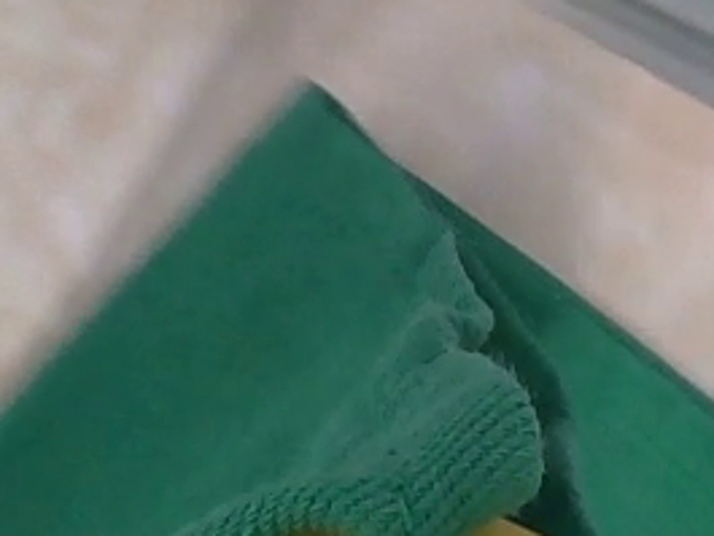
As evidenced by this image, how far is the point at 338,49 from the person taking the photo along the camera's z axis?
0.26 m

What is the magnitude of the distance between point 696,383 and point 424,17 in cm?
10.6

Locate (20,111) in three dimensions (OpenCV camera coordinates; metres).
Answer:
(-0.088, -0.041, 0.280)

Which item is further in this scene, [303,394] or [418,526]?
[303,394]

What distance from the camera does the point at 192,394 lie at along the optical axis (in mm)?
255

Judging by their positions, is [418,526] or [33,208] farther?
[33,208]

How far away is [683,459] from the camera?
226 mm

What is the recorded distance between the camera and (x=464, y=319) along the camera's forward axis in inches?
9.42

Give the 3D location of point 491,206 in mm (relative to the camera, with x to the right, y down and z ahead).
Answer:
(31, -15, 245)

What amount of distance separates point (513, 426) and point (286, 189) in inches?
6.83

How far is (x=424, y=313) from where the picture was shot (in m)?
0.24

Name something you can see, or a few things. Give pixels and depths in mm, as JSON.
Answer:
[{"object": "pants", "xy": [249, 375], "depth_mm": 252}]

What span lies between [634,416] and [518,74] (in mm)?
82

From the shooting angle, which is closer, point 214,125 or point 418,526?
point 418,526

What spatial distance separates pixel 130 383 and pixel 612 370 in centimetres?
11.4

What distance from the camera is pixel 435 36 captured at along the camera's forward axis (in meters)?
0.25

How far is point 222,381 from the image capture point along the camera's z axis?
0.833ft

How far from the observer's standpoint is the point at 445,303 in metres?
0.24
